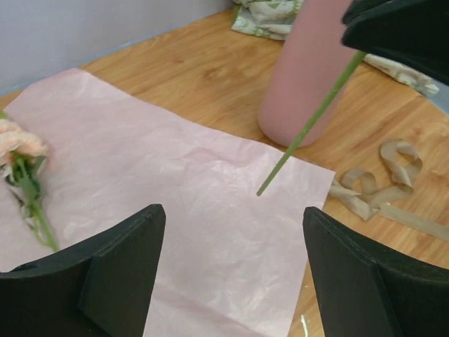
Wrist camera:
**Question:** Is the direct distance between the paper near x=136, y=158 and the gripper's fingertips over 20cm? Reply YES or NO.
**Answer:** YES

**Question:** In relation to the paper near x=136, y=158, is the tan ribbon near x=365, y=203 right or left in the image?
**Answer:** Right

